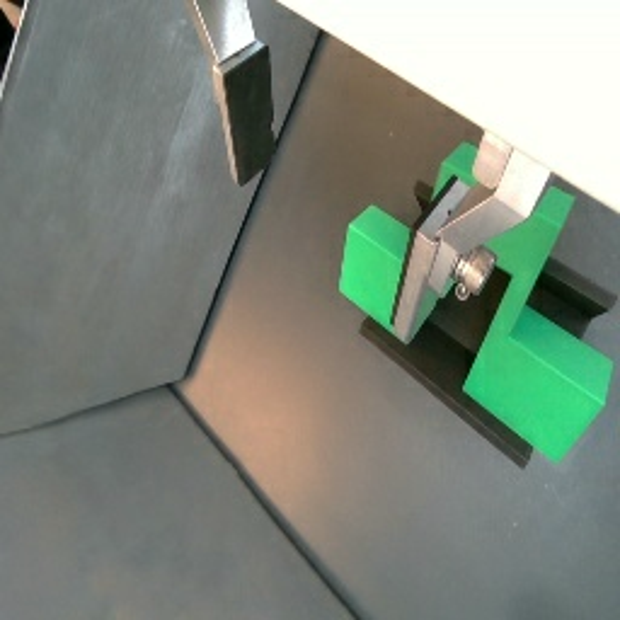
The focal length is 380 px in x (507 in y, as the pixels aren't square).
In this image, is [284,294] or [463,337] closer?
[463,337]

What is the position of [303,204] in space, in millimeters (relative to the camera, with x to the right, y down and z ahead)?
(1, -71, 341)

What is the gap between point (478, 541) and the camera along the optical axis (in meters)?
0.26

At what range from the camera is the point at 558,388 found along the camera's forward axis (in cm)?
20.1

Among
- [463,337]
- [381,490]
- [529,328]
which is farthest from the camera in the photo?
[381,490]

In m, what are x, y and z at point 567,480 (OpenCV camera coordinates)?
(0.171, 0.083, 0.241)

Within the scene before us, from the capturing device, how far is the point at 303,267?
0.34 meters

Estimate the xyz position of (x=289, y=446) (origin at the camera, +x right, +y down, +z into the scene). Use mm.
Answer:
(-12, 90, 332)

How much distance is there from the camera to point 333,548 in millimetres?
307

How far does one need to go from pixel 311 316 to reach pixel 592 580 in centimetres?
23.2

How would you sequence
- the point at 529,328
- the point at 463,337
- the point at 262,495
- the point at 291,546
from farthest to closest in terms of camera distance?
the point at 262,495
the point at 291,546
the point at 463,337
the point at 529,328

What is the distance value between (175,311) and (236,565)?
18.0cm

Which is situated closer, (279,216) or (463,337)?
(463,337)

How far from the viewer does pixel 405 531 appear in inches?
11.15

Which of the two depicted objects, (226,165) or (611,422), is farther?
(226,165)

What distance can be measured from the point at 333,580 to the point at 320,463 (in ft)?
0.23

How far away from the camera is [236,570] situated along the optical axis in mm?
304

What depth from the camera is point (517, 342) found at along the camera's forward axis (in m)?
0.21

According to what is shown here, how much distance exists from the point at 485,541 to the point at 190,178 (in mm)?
322

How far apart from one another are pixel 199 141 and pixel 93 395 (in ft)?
0.69

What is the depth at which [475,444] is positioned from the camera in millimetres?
266

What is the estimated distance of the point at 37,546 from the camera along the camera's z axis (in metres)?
0.31

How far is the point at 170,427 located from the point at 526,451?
30.2cm
